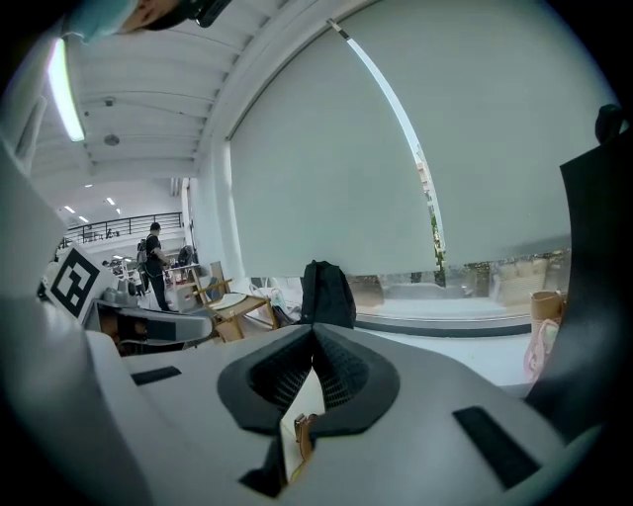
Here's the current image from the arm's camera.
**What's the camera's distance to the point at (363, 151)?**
About 65.0 cm

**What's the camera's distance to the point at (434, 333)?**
About 59.5 cm

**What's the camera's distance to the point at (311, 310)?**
About 83.0 cm

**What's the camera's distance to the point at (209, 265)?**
About 217.4 cm

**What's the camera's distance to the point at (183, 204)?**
About 487.8 cm

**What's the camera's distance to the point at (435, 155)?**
About 44.6 cm

